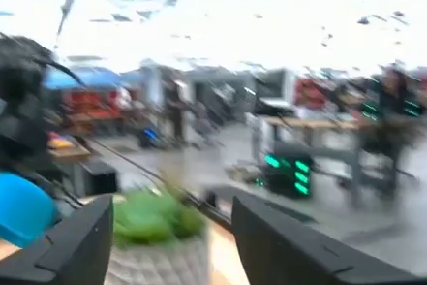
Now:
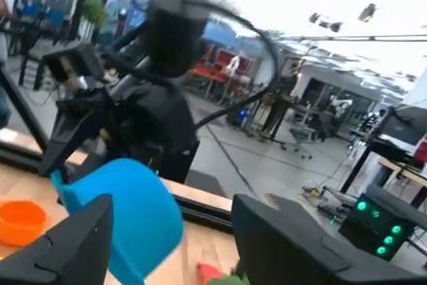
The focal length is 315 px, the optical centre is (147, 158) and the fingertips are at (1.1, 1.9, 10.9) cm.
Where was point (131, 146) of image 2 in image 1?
[14, 166]
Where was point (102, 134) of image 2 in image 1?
out of view
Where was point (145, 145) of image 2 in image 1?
[25, 161]
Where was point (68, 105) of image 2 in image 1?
out of view
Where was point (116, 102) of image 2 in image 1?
out of view
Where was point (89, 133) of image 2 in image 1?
out of view
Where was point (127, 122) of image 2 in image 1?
[2, 150]
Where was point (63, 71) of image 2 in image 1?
out of view
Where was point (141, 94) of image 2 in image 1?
[0, 127]
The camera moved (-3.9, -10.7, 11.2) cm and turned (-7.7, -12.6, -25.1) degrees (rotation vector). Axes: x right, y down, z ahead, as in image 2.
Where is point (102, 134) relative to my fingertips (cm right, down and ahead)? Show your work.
Same point in image 1: out of view, so can't triangulate
Depth ≈ 31.7 cm
Right of the camera = (x − centre x) × depth / focal length = (102 − 147) × 31.7 / 315 = -4.5 cm
Down from the camera = (y − centre y) × depth / focal length = (134 − 158) × 31.7 / 315 = -2.4 cm
From the fingertips = (right, down, depth) − fingertips = (-4.5, -2.4, 31.7) − (1.1, 1.9, 10.9) = (-5.6, -4.3, 20.8) cm
Would closing now pinch that exact spot? no
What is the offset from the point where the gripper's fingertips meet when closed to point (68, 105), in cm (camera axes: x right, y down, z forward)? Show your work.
Same point in image 1: out of view, so can't triangulate
Depth ≈ 30.5 cm
Right of the camera ≈ -7.8 cm
Down from the camera ≈ -5.2 cm
From the fingertips = (right, down, depth) − fingertips = (-7.8, -5.2, 30.5) − (1.1, 1.9, 10.9) = (-8.9, -7.1, 19.6) cm
Would closing now pinch that exact spot? no
